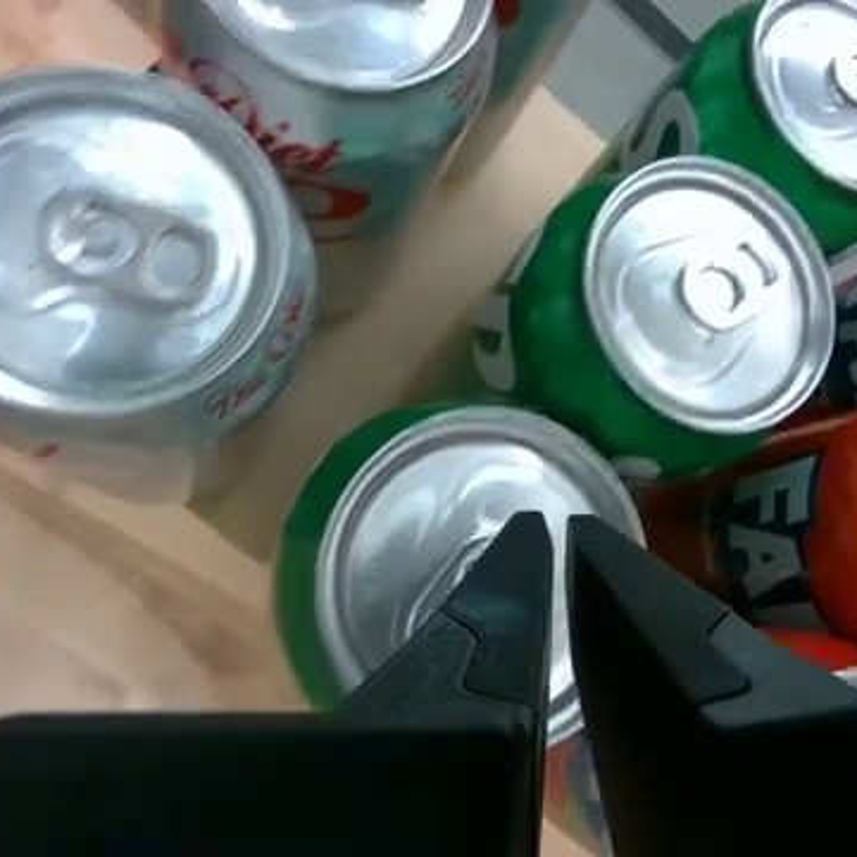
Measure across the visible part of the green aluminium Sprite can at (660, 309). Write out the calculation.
Physical size ≈ 6.0 cm
Edges: (542, 224), (795, 407)
Size in the image = √((795 − 542)² + (407 − 224)²) = 312 px
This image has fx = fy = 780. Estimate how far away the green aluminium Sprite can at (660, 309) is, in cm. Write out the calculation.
Depth = focal length × physical size ÷ size in the image = 780 × 6.0 ÷ 312 = 15.0 cm
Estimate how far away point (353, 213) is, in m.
0.164
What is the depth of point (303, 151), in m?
0.142
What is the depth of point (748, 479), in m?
0.197
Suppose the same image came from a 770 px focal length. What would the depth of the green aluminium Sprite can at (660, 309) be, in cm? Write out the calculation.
Depth = focal length × physical size ÷ size in the image = 770 × 6.0 ÷ 312 = 14.8 cm
